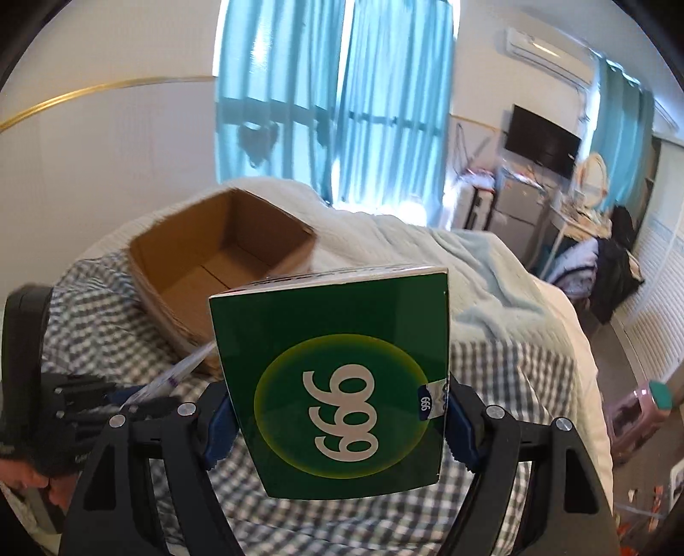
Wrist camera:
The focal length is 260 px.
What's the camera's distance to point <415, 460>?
Its depth is about 8.4 centimetres.
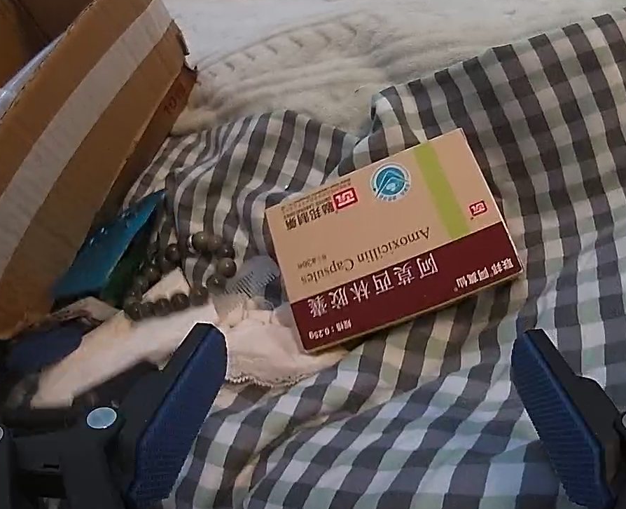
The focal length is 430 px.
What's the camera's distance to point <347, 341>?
Its depth is about 19.6 centimetres.
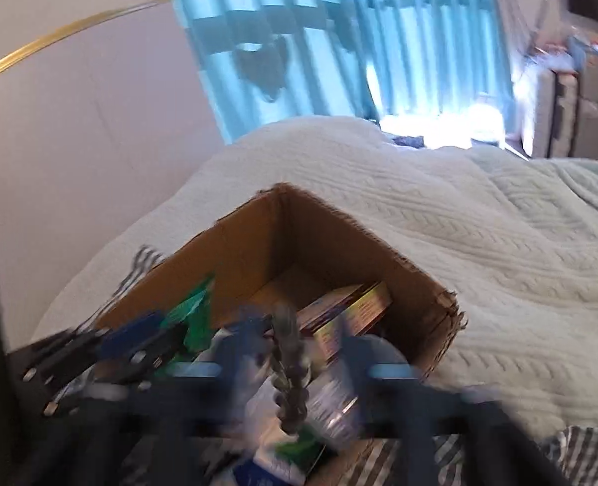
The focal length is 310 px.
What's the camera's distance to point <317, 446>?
Its depth is about 20.9 centimetres.
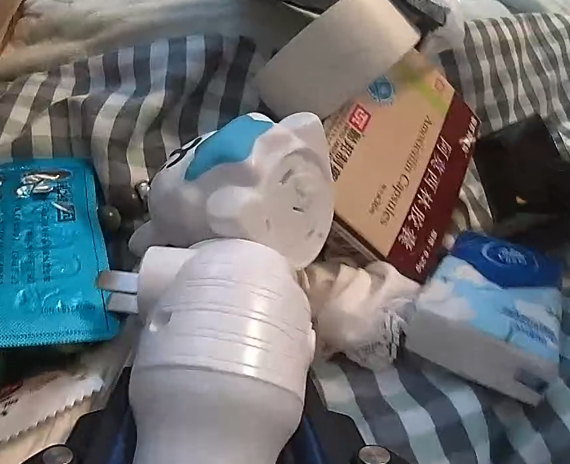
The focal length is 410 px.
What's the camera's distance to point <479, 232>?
Its depth is about 17.8 centimetres.
